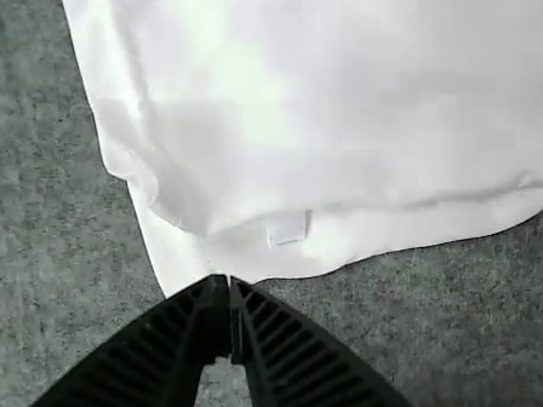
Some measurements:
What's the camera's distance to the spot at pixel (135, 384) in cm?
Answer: 9.3
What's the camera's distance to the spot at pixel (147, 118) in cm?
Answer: 19.7
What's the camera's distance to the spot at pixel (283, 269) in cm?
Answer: 20.8
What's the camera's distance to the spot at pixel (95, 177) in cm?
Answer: 20.2
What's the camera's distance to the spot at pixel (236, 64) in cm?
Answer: 19.1
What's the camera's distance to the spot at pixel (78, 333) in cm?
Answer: 21.5
